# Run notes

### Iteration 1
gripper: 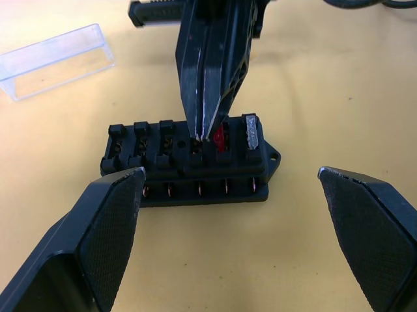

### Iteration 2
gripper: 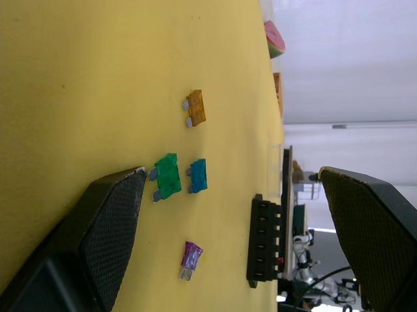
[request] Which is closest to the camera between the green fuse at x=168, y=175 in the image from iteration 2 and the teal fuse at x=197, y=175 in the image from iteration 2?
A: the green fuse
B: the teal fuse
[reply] A
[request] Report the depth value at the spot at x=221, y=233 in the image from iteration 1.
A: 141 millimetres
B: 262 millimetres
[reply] A

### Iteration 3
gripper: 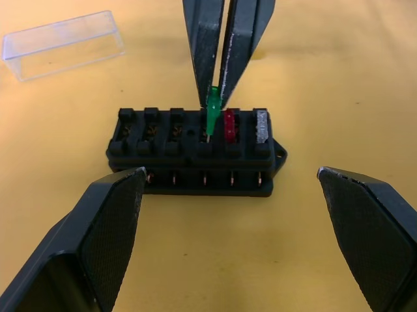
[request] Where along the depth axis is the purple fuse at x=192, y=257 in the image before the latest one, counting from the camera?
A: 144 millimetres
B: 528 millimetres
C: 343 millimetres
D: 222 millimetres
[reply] A
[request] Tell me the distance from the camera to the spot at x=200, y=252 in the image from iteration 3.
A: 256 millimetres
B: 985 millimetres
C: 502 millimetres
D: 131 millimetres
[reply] D
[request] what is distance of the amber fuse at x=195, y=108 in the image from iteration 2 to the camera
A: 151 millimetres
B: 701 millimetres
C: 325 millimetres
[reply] A
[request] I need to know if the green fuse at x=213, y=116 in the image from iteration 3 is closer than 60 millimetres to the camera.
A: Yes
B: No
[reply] B
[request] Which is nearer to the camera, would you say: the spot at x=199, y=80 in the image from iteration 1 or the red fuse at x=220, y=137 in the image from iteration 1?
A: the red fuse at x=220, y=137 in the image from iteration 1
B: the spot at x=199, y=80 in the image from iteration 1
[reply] B
